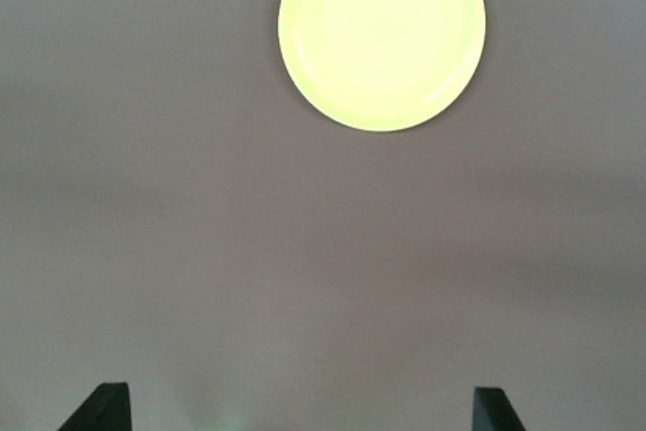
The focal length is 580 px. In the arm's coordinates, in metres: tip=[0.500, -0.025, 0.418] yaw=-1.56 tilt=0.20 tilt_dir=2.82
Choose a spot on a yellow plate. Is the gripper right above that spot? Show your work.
Yellow plate: at (380, 11)
Spot straight below the gripper: (357, 124)
Error right in the picture ≈ 0.021 m
Error up in the picture ≈ 0.103 m
Picture right, in the arm's axes = (cos(yaw), sin(yaw)) = (cos(-1.56), sin(-1.56)) = (0.011, -1.000)
Picture up, in the arm's axes = (-sin(yaw), cos(yaw)) = (1.000, 0.011)
Move = error right * picture right + error up * picture up = 0.021 * (0.011, -1.000) + 0.103 * (1.000, 0.011) = (0.103, -0.020) m
Goal = tip + move = (0.500, -0.025) + (0.103, -0.020) = (0.603, -0.045) m
Length of the move = sqrt(0.103^2 + (-0.020)^2) = 0.105 m
Lined up (within 0.02 m)? 0.105 >= 0.02, so no
